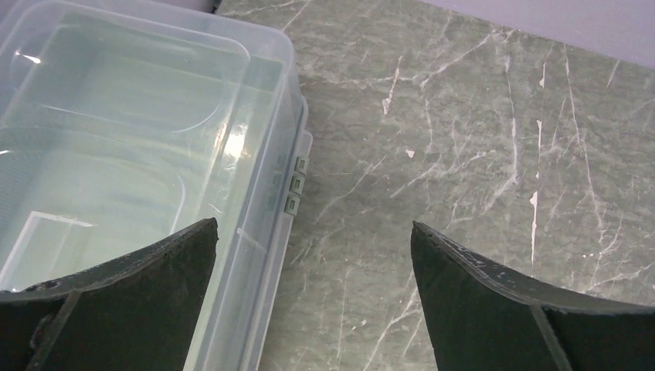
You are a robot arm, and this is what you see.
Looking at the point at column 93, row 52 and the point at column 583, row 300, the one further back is the point at column 93, row 52.
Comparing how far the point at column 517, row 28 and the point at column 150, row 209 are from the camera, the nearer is the point at column 150, row 209.
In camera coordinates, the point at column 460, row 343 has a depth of 9.2 centimeters.
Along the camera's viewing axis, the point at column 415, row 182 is 43.6 centimeters out.
